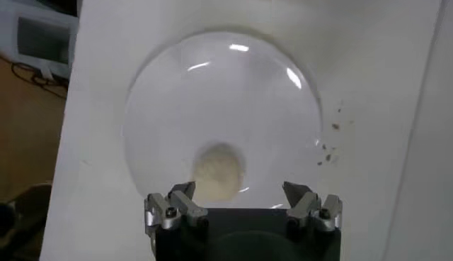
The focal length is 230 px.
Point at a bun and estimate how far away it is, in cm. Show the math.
Position in the image: (219, 172)
Edges: (215, 145), (219, 201)
Span in pixels = sqrt((219 - 215)**2 + (201 - 145)**2) = 56 px
Physical span ~ 9.3 cm
Depth = focal length * physical span / span in pixels = 230 * 9.3 / 56 = 38.2 cm
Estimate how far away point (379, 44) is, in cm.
40.6
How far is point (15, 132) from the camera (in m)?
0.988
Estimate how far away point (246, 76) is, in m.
0.377
